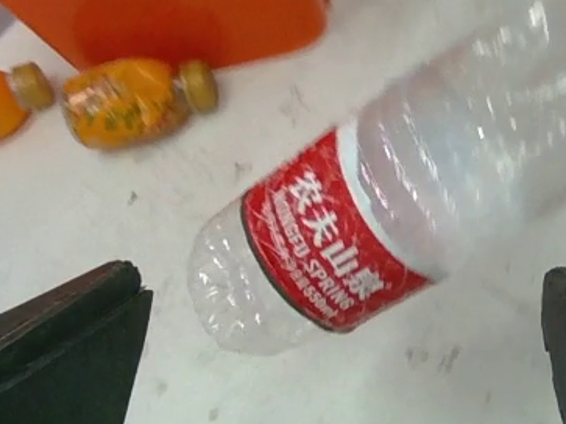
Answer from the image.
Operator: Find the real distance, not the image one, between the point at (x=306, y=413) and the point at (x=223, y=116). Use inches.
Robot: ~10.2 inches
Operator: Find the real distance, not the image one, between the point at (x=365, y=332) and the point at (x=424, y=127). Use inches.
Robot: ~10.2 inches
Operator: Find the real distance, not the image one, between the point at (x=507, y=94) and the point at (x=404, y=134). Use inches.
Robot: ~1.5 inches
